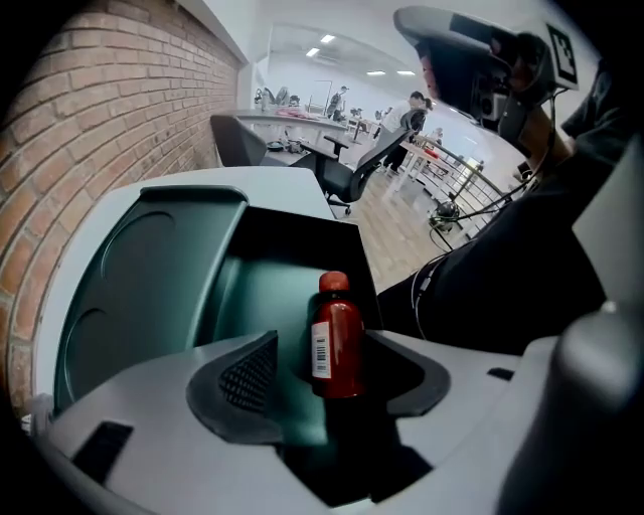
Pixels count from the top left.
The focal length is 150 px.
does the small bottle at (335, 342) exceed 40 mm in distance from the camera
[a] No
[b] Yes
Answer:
b
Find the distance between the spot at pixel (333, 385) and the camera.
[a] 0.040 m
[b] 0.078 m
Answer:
b
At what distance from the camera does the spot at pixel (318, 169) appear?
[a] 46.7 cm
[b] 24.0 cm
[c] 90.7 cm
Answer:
c
